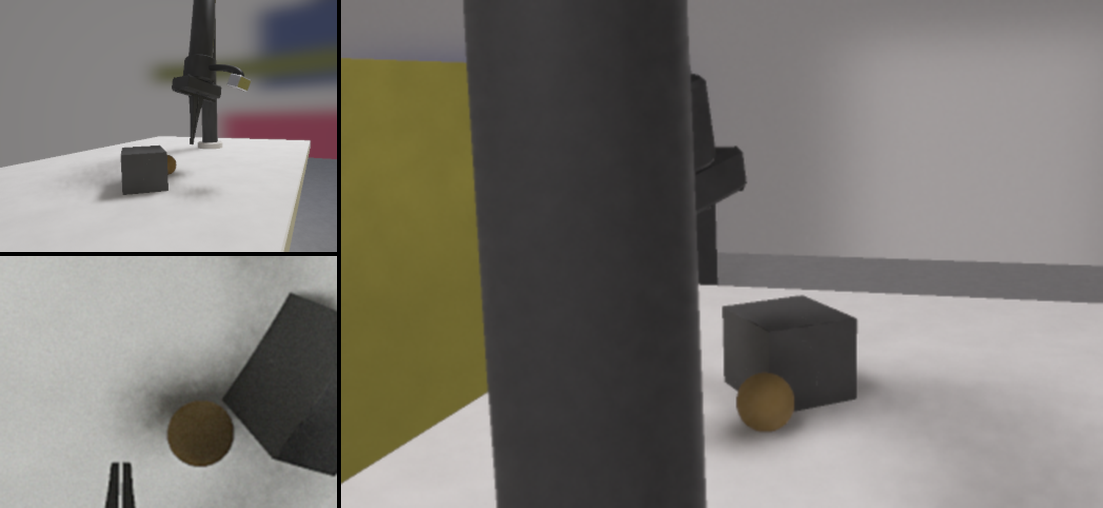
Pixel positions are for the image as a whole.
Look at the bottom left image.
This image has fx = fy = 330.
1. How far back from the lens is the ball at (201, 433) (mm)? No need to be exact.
186
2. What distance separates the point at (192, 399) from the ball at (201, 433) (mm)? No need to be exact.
38
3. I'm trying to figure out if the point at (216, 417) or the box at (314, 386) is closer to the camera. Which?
box at (314, 386)
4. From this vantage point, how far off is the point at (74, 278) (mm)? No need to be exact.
159
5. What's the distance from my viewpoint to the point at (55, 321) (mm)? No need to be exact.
167
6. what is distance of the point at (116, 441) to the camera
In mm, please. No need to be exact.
217
